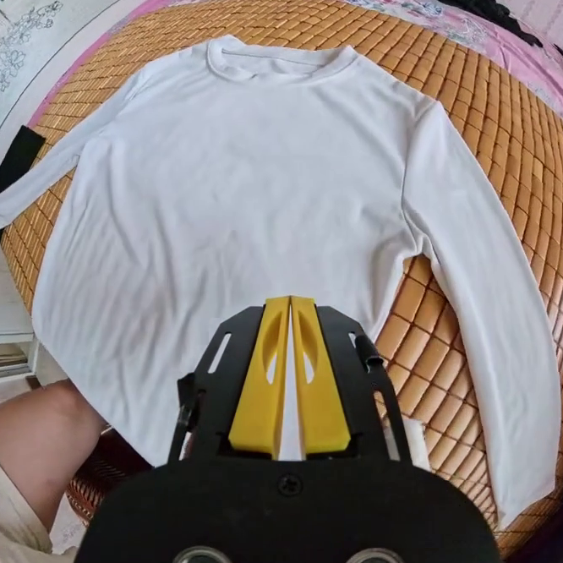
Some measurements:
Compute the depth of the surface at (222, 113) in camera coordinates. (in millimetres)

279 millimetres or so.

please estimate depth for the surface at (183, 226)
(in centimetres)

Approximately 26.1 centimetres.

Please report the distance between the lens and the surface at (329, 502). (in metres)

0.036 metres or so.

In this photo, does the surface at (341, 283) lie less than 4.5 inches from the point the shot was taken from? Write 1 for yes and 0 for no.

0

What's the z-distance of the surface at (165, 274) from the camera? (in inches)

Roughly 10.1 inches.

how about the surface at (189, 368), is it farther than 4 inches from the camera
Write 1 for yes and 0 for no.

1

